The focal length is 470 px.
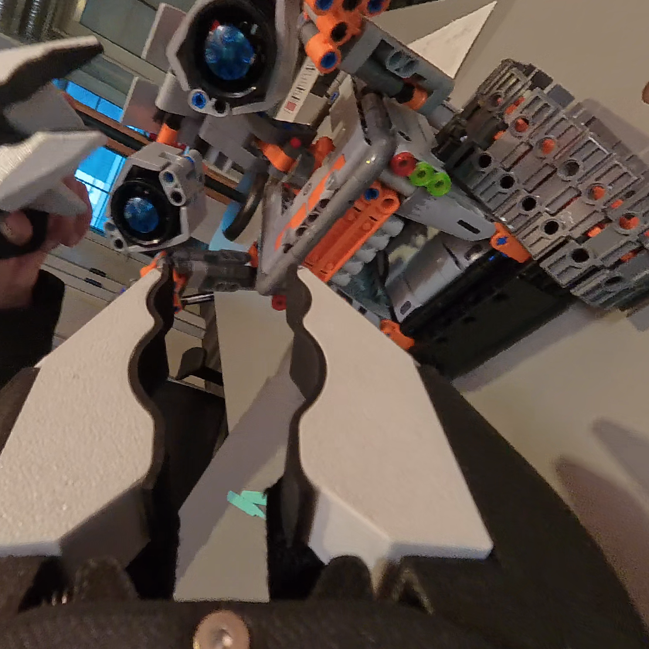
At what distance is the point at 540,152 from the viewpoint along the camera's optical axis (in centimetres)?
18.6

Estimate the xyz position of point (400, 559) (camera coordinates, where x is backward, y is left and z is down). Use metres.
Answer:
(-0.066, -0.009, 0.031)

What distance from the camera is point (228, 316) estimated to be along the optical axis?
110.7 centimetres

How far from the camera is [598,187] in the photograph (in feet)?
0.59

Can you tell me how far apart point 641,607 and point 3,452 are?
0.19 metres

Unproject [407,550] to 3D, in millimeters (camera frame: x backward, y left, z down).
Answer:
(-67, -10, 30)

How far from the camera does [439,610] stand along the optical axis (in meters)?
0.06

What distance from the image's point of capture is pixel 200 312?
466.6cm

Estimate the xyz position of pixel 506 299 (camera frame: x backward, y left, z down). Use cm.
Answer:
(-21.6, -7.1, -1.0)

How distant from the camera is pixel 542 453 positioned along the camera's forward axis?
212 millimetres

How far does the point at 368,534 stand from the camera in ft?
0.22

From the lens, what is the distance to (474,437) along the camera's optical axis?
0.281 feet

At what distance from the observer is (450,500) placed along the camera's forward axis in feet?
0.24
